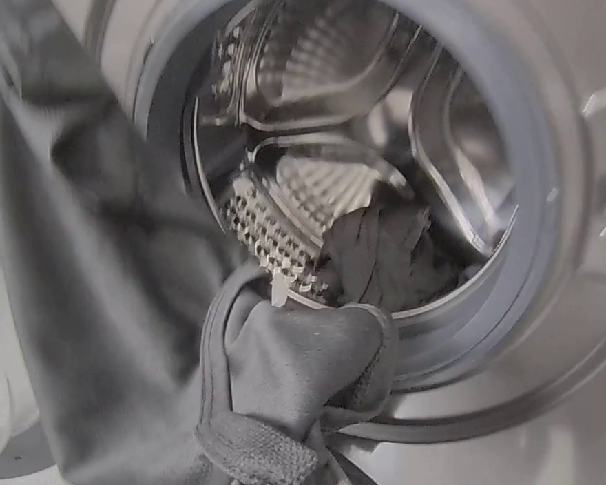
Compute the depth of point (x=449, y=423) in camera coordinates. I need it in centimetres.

27.2 centimeters

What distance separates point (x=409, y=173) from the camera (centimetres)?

48.3 centimeters

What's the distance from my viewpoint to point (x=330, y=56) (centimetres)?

46.2 centimeters

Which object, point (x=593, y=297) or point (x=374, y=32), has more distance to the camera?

Point (x=374, y=32)

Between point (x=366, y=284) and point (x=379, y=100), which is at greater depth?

Point (x=379, y=100)

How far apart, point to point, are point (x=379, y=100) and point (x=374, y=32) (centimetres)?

8.9 centimeters

